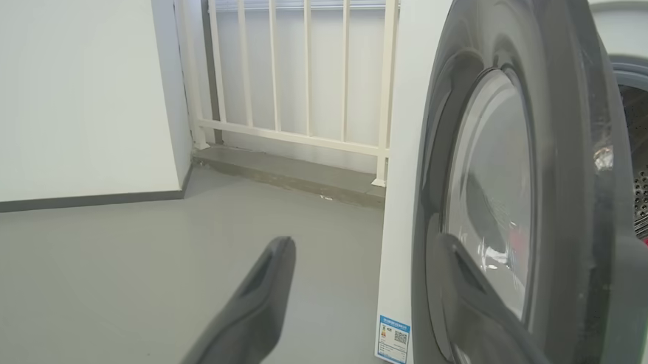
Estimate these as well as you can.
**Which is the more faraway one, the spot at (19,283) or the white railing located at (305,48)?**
the white railing located at (305,48)

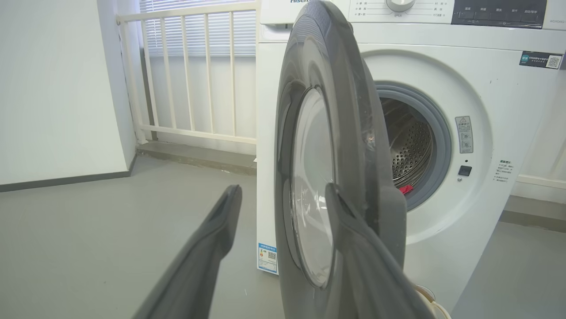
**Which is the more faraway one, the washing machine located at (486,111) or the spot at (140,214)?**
the spot at (140,214)

